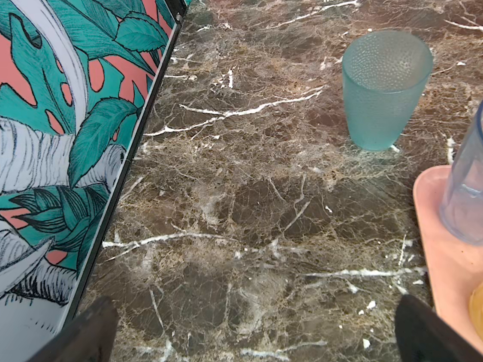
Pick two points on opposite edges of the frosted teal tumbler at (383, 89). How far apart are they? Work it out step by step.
Physical size ≈ 7.5 cm
Edges: (342, 72), (416, 104)
Size in pixels = √((416 − 342)² + (104 − 72)²) = 81 px
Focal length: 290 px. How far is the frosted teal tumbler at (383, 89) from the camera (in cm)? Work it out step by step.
Distance from the camera = focal length × physical size / size in pixels = 290 × 7.5 / 81 = 26.9 cm
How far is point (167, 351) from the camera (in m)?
0.30
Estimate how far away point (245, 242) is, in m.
0.34
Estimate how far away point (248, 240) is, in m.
0.34
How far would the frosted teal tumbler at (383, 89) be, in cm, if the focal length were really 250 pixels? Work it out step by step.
Distance from the camera = focal length × physical size / size in pixels = 250 × 7.5 / 81 = 23.1 cm
